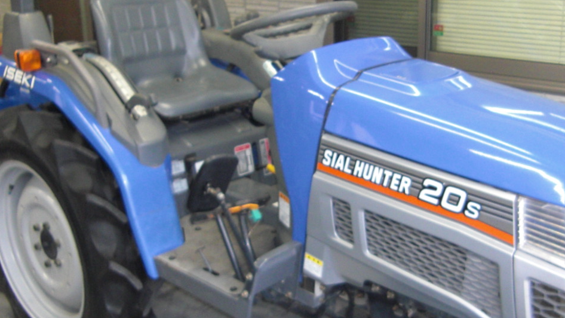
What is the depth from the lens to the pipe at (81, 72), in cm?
241.5
